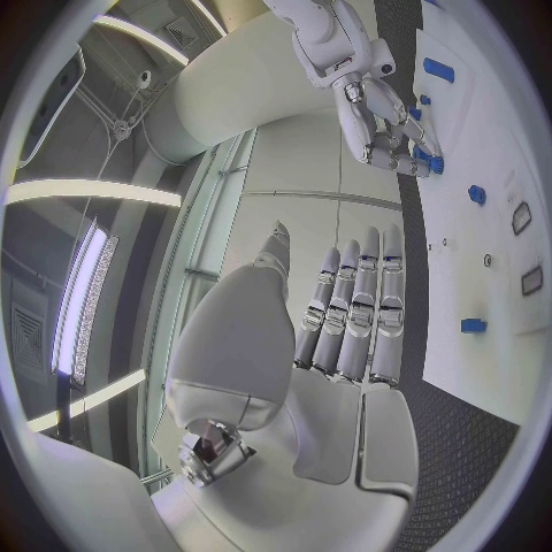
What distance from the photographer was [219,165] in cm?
182.8

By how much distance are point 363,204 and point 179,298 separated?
2080 mm

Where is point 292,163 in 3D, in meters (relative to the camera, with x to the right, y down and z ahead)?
(0.138, -0.904, 1.400)

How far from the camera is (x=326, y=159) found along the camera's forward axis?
1.29 meters

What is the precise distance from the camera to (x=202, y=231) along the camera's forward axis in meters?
1.75

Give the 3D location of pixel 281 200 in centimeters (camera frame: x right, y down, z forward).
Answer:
(2.3, -56.4, 136.6)

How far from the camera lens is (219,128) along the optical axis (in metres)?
1.38

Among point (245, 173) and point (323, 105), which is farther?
point (245, 173)

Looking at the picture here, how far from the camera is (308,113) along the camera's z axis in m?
1.43

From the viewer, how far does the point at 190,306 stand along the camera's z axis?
5.439 ft

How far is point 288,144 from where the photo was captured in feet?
4.81

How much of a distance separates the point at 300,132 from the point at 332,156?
1.585ft

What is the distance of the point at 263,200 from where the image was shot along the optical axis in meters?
1.43

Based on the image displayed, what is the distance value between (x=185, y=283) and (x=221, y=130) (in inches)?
58.84

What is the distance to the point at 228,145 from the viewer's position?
1868mm

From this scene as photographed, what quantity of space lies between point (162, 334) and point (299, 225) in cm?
176.7

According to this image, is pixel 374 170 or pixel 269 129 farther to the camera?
pixel 269 129

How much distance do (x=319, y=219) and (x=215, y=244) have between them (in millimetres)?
1106

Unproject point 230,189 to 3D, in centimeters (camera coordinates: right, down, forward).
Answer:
(-57.0, -84.6, 171.0)

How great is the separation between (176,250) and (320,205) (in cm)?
156.4

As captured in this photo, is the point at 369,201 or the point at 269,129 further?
the point at 269,129
